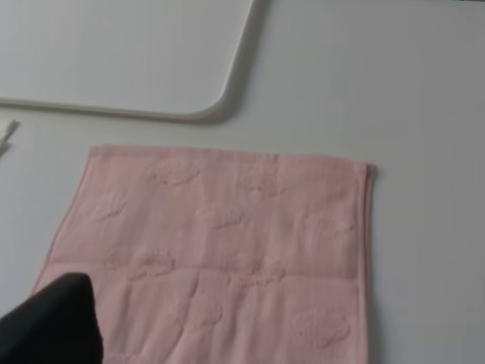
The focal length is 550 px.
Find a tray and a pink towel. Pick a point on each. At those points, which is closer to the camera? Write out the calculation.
Tray: pixel (108, 35), depth: about 57.8 cm
Pink towel: pixel (218, 245), depth: about 41.1 cm
Comparison: 41.1 < 57.8
Answer: pink towel
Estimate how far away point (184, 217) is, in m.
0.429
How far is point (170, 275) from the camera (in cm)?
39.6
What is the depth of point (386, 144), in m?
0.477
